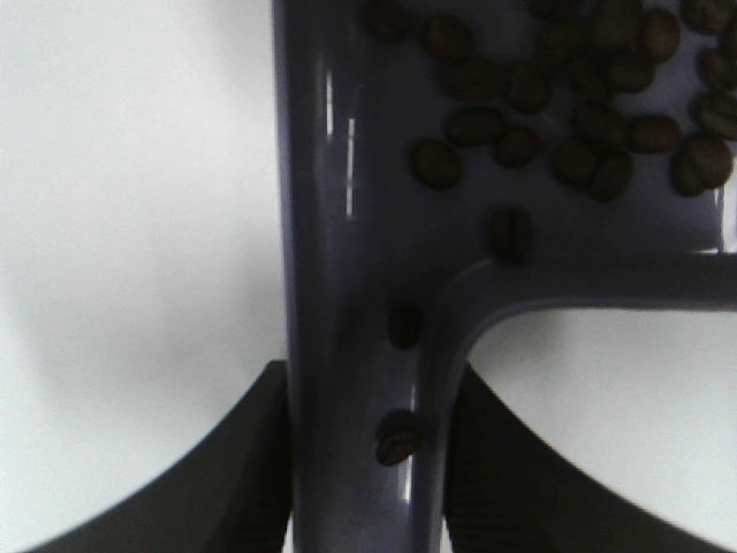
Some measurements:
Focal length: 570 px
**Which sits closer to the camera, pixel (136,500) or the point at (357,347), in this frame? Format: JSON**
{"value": "pixel (136,500)"}

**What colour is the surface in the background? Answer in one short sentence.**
The surface is a pale greyish white.

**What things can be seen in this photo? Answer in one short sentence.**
A dark scoop-like object holding many coffee beans, two black gripper fingers and a pale surface are in view.

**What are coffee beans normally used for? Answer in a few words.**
Making coffee.

